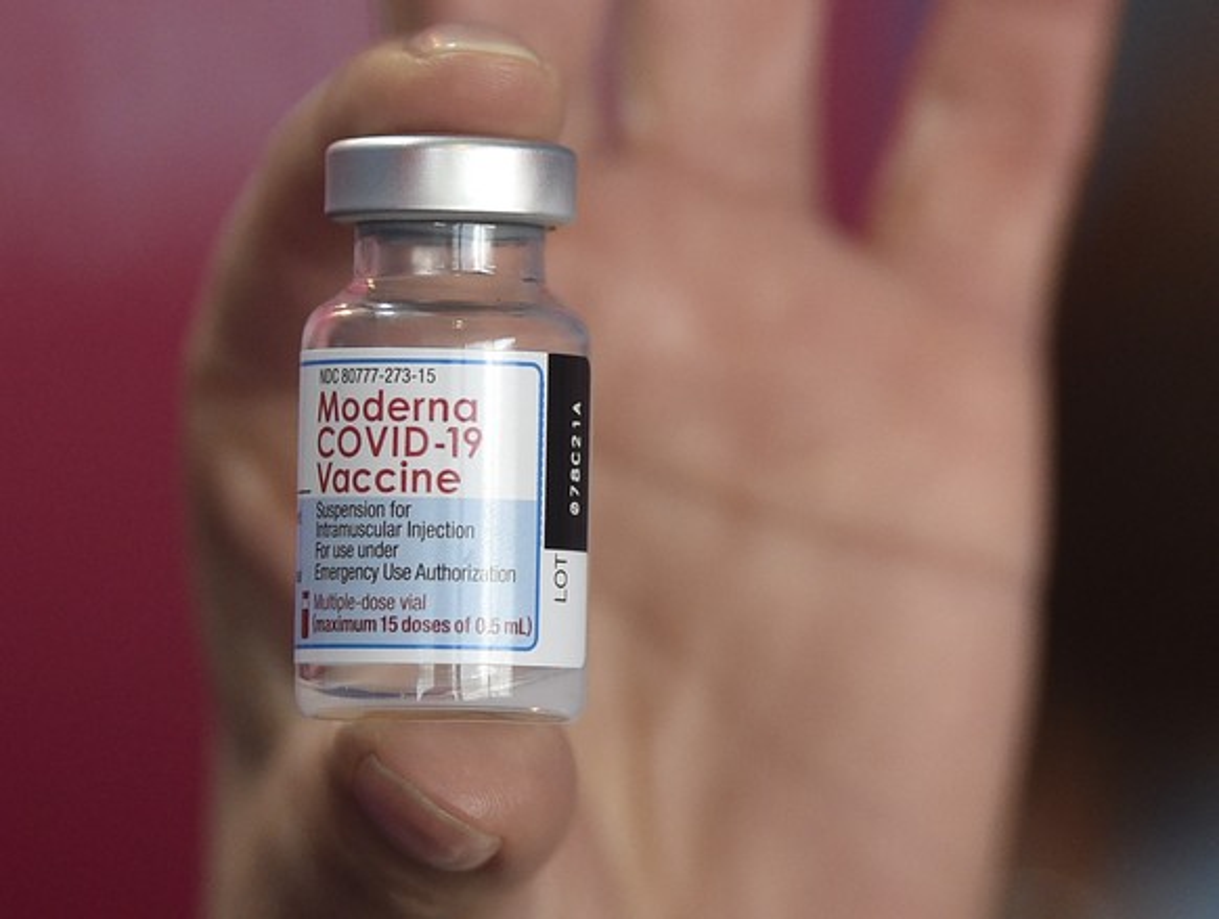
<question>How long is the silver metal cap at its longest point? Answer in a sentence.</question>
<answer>It's 20 mm long.</answer>
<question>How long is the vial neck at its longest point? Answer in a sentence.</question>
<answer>It's 16 mm long.</answer>
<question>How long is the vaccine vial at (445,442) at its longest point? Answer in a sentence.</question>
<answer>It's 47 mm long.</answer>
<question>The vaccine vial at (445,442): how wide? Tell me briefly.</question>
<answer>Looks like 23 mm.</answer>
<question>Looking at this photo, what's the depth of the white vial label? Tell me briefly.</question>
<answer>About 230 mm from the camera.</answer>
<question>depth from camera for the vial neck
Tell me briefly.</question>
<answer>Somewhere near 242 mm.</answer>
